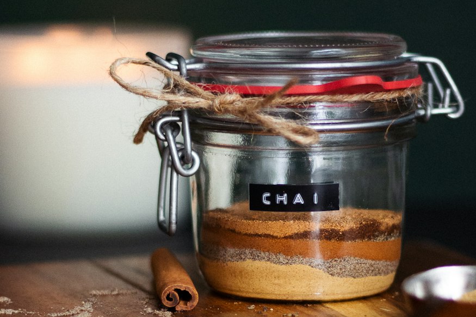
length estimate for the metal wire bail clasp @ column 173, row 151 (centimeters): 6
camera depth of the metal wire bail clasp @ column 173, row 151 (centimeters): 50
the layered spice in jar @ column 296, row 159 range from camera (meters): 0.51
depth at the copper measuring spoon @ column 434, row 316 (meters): 0.46
